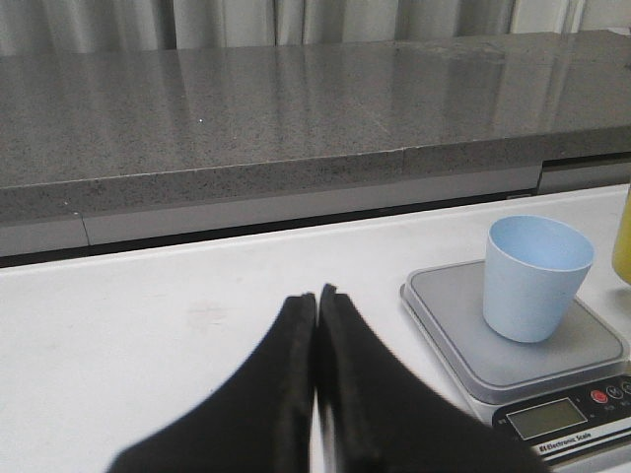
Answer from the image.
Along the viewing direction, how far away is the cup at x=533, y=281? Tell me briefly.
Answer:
34.9 cm or so.
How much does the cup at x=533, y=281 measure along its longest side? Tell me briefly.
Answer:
around 10.0 cm
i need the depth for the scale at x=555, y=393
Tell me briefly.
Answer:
The depth is 36.8 cm.
